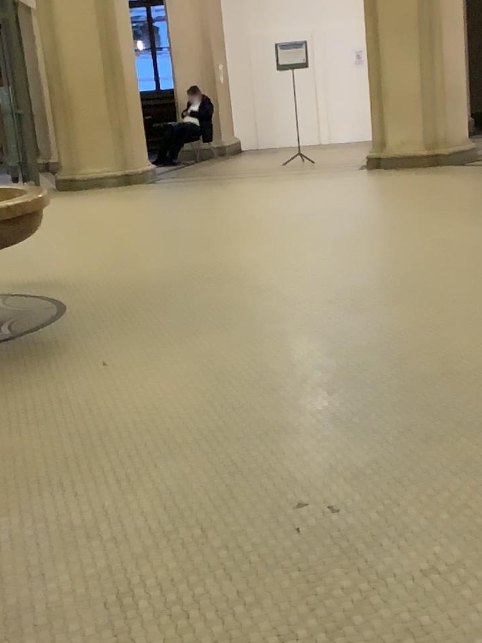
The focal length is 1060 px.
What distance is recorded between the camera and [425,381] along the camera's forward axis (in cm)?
465

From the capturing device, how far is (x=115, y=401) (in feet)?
15.8

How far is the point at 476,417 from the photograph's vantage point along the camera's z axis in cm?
416

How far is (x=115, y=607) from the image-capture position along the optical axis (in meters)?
2.98

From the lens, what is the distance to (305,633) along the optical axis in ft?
8.98

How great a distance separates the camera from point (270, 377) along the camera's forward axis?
4942mm

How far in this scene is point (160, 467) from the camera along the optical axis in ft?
13.2

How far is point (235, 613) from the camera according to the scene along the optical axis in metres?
2.88

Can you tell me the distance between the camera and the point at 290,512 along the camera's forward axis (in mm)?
3489
